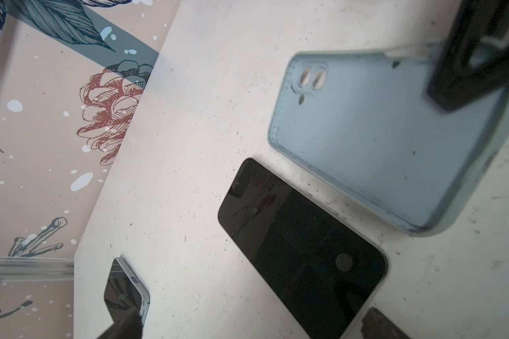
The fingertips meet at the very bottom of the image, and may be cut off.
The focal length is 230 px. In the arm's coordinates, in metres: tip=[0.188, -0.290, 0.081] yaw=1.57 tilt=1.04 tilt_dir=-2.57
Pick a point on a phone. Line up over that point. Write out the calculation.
Phone: at (320, 266)
Going straight down, the gripper lands at: (329, 304)
Gap right in the image ≈ -0.003 m
Gap up in the image ≈ 0.022 m
Image right, in the arm's axes = (cos(yaw), sin(yaw)) = (cos(1.57), sin(1.57)) = (0.001, 1.000)
Image up, in the arm's axes = (-sin(yaw), cos(yaw)) = (-1.000, 0.001)
Move = gap right × image right + gap up × image up = -0.003 × (0.001, 1.000) + 0.022 × (-1.000, 0.001) = (-0.022, -0.003) m
Target = tip + move = (0.188, -0.290) + (-0.022, -0.003) = (0.166, -0.293) m
Length of the move = √((-0.022)² + (-0.003)²) = 0.022 m
Lined up before the move (within 0.02 m)? 0.022 ≥ 0.02, so no
